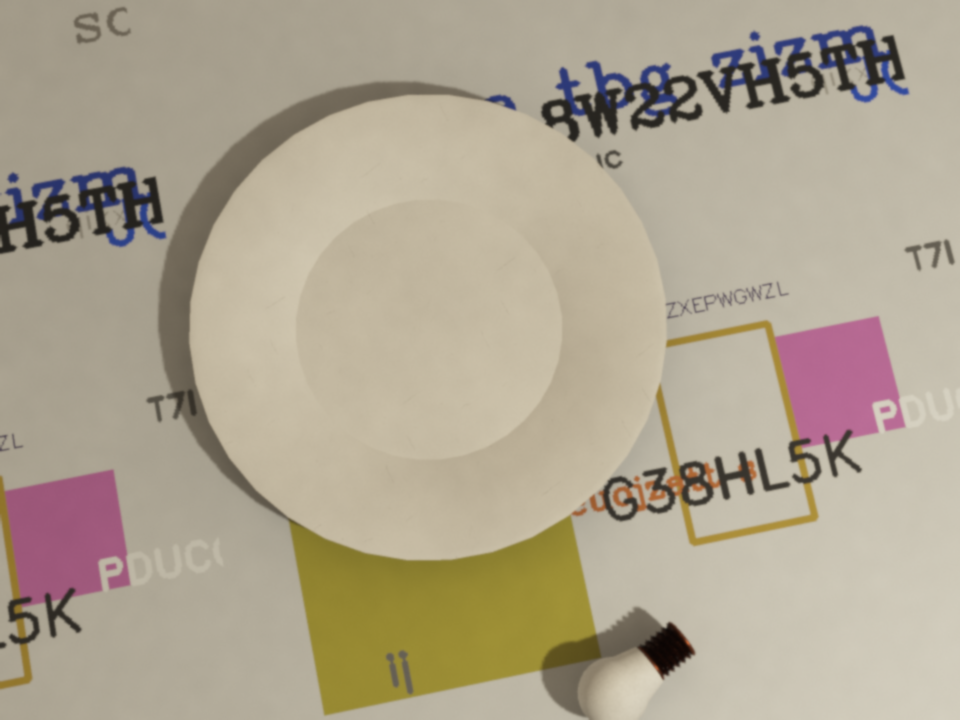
Question: Determine the distance from the bulb @ x=632, y=676 to the surface at x=453, y=446.
Answer: 117 millimeters

Question: Give an estimate of the distance between the surface at x=706, y=204 and the plate @ x=428, y=327.
Answer: 129 millimeters

Question: Tell me how far into the scene the surface at x=706, y=204 sits, measured from the camera.
Answer: 695 millimeters

Question: Quick check: how far is the surface at x=318, y=311 from the surface at x=281, y=561?
Answer: 103 millimeters

Question: what is distance between the surface at x=764, y=642 and the surface at x=548, y=154
Answer: 217 millimeters

